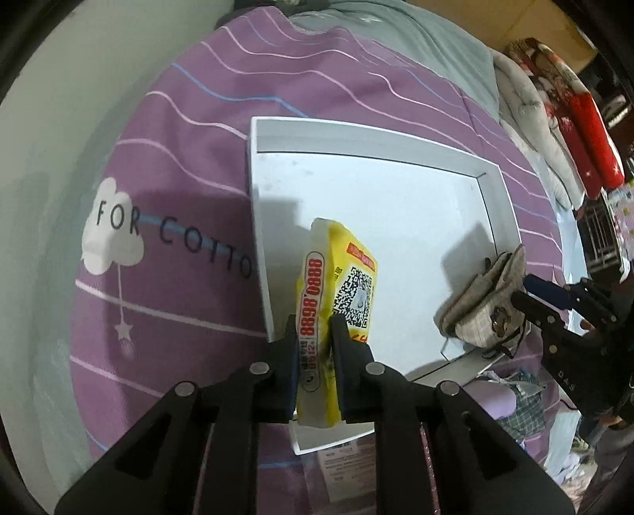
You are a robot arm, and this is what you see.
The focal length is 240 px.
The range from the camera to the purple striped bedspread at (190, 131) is 12.4 centimeters.
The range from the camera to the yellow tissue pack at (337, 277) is 10.5 centimeters.
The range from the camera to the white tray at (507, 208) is 20.2 centimeters.
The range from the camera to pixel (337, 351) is 8.9 centimeters.
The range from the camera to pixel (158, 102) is 10.5 centimeters.
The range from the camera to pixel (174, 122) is 11.5 centimeters.
